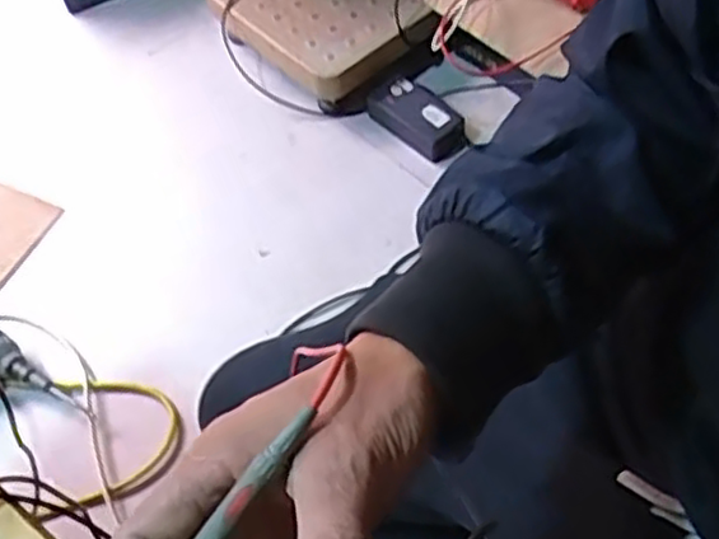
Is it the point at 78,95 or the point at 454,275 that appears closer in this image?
the point at 454,275

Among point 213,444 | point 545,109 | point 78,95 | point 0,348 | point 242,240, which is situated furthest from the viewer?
point 78,95

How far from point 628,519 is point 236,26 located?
3.355 ft

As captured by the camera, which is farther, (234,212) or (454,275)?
(234,212)

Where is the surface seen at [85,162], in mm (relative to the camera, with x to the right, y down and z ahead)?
(-402, -157, 1251)

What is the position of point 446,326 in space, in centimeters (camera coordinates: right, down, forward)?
(3.6, 2.4, 34.5)

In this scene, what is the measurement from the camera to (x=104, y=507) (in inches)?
37.26

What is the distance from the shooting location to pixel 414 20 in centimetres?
123.3

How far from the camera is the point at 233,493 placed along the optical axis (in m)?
0.288

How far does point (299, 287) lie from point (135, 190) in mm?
303

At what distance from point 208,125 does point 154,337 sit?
360mm

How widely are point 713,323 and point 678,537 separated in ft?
0.429

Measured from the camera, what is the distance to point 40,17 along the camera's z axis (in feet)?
4.549

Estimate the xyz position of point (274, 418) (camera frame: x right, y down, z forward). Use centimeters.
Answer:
(-3.2, 5.6, 30.6)

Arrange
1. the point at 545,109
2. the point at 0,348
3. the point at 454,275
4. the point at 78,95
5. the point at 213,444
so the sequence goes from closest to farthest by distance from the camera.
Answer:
the point at 213,444 → the point at 454,275 → the point at 545,109 → the point at 0,348 → the point at 78,95

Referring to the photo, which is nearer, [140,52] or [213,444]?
[213,444]

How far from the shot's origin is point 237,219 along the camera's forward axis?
1185 millimetres

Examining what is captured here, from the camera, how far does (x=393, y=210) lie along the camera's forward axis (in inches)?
45.23

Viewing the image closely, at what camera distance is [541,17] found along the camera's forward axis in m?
1.066

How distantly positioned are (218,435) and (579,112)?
0.726ft

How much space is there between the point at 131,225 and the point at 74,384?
0.261 m

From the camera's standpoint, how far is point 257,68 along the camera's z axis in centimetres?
133.0

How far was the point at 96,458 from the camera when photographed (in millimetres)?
971
